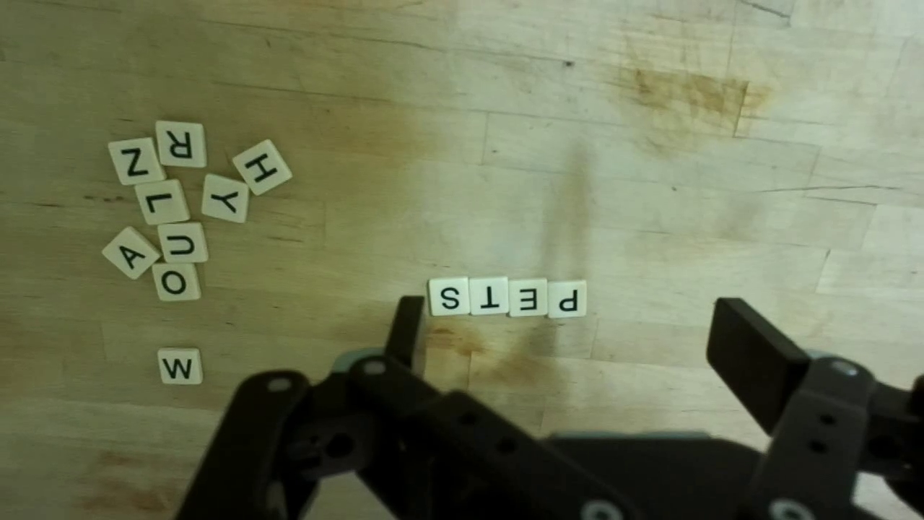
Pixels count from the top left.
The width across the tile at (133, 152) works out to 1.9 cm.
Along the camera's viewing axis, the tile at (133, 152) is 22.6 cm out.
